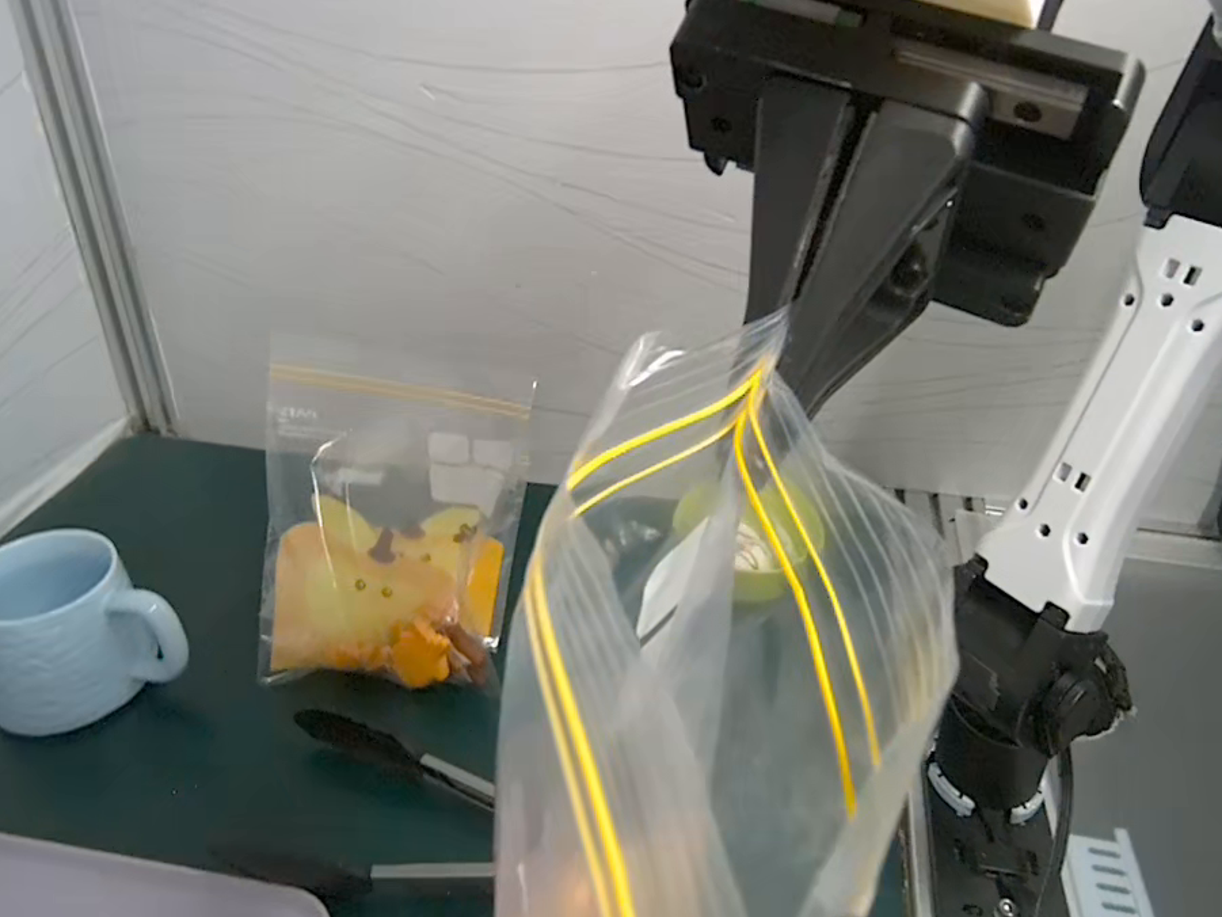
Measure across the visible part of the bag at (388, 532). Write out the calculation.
True span ≈ 19.9 cm
Opposite edges: (377, 672), (403, 356)
Apparent span = sqrt((403 - 377)^2 + (672 - 356)^2) = 317 px
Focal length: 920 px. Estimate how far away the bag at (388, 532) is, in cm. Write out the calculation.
Depth = focal length * true span / apparent span = 920 * 19.9 / 317 = 57.8 cm
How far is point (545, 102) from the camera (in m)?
0.717
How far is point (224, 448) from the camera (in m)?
0.861
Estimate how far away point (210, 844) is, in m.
0.518
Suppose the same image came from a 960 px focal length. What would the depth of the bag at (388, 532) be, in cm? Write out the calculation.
Depth = focal length * true span / apparent span = 960 * 19.9 / 317 = 60.3 cm
